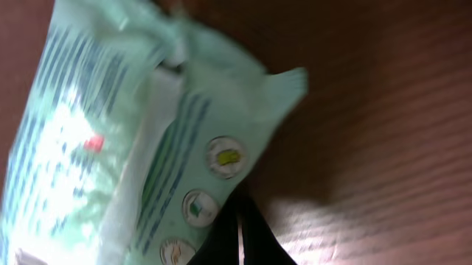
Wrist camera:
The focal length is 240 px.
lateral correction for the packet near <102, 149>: Left.
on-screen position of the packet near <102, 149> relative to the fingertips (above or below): Above.
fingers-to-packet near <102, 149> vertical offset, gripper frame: Up by 29 mm.
